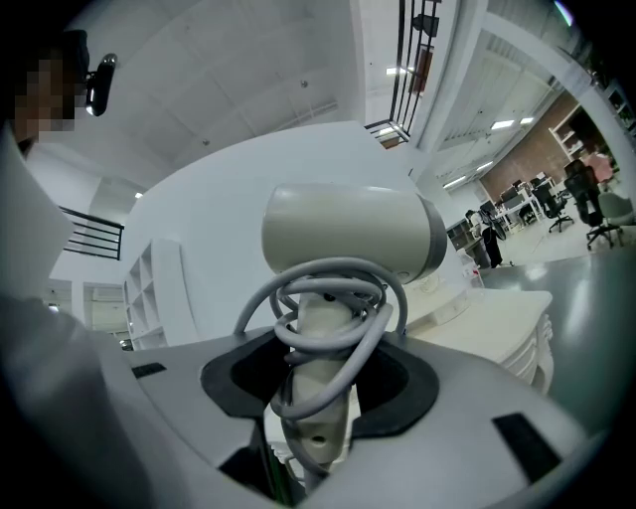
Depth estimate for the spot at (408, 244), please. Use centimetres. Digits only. 9
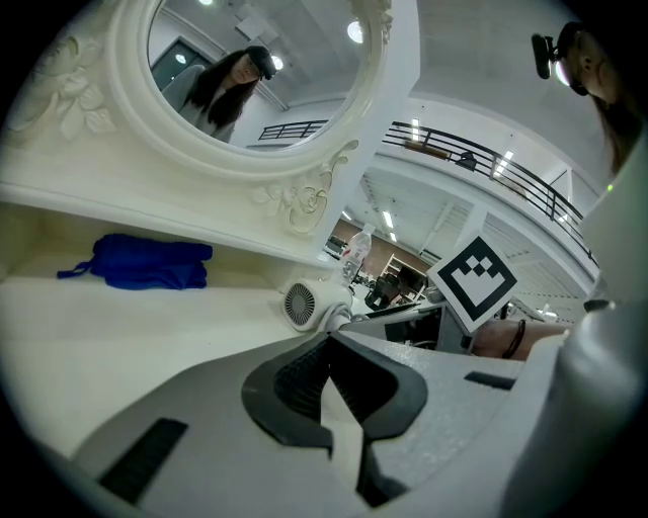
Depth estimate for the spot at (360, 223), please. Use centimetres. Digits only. 508
